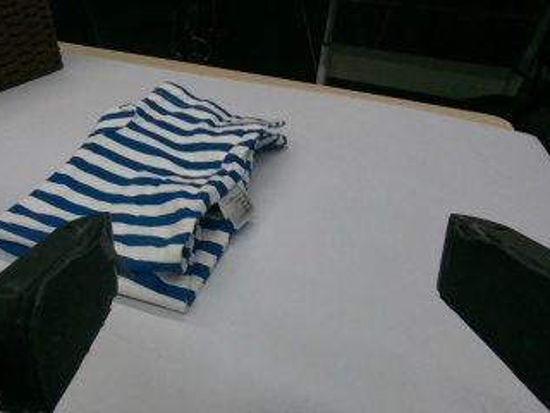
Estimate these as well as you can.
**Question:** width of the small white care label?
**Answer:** Side to side, the width of the small white care label is about 23 mm.

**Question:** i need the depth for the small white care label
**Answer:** Looking through the camera, the small white care label is about 248 mm away.

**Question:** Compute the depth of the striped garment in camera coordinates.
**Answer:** The striped garment lies at roughly 290 mm from the camera.

